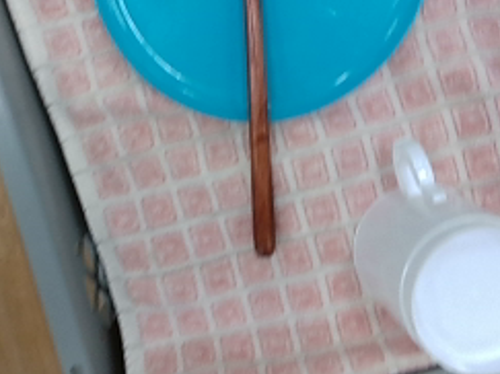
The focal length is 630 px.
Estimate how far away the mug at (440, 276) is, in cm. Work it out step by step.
Real span ≈ 6.3 cm
Opposite edges: (400, 324), (494, 214)
Span in pixels = √((494 - 400)² + (324 - 214)²) = 145 px
Distance = focal length × real span / span in pixels = 630 × 6.3 / 145 = 27.4 cm
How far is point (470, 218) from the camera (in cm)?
27.6
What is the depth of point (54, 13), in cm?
34.5
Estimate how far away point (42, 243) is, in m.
0.33
